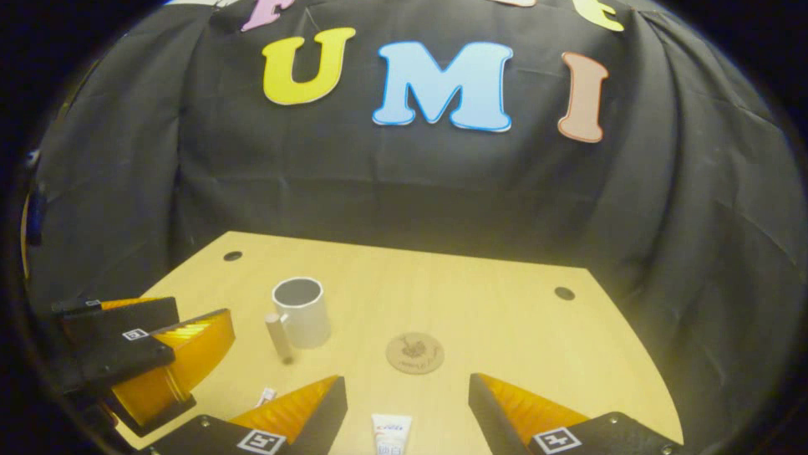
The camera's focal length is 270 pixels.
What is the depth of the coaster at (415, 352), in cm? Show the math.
Actual size ~ 9.2 cm
Edge pixels: (385, 353), (444, 353)
Size in the image = 444 - 385 = 59 px
Distance from the camera = focal length * actual size / size in the image = 270 * 9.2 / 59 = 42.1 cm
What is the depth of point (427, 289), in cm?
58.1
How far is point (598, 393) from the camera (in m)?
0.302
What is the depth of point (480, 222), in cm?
72.6
